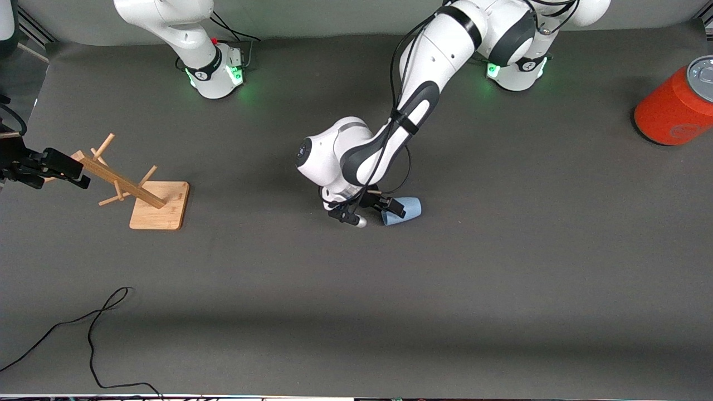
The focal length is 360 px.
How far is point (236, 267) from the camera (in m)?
1.054
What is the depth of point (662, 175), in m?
1.097
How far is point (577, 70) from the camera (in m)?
1.246
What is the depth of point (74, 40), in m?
1.352
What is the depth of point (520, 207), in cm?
108.3
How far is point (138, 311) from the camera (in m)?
1.019
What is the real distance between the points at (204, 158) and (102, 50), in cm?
65.5
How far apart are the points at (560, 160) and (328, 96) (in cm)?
77.1
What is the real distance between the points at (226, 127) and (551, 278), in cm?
110.1
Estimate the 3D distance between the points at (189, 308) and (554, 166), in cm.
115.8
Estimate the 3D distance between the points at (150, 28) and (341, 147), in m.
0.676
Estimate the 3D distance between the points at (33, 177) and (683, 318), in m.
1.507
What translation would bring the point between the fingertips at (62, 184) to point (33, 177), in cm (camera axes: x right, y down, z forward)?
-4.4, -1.2, -1.0
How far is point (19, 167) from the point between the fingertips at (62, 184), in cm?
9.5
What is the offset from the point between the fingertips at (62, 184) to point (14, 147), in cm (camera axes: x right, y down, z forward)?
2.6, -5.0, -12.0
